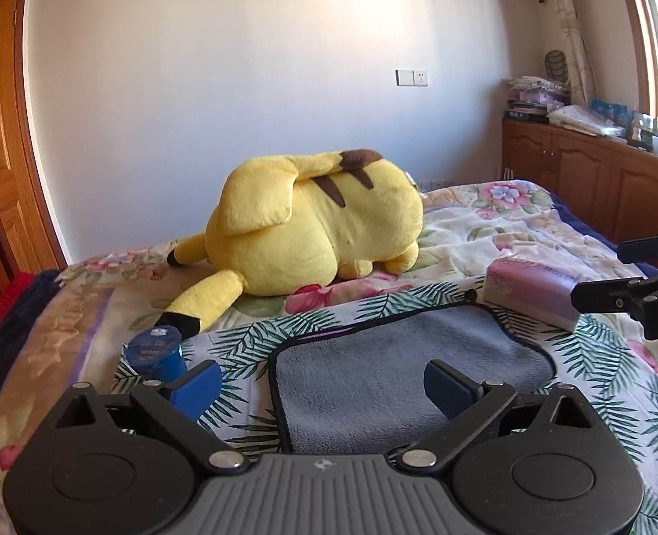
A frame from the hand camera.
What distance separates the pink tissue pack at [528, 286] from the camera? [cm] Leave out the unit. 37.5
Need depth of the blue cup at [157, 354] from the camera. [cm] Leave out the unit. 29.2
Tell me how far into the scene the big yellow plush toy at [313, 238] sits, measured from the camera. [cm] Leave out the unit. 50.4
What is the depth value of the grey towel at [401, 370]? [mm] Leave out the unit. 322
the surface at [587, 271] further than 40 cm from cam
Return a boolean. True
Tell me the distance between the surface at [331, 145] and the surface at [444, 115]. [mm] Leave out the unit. 613
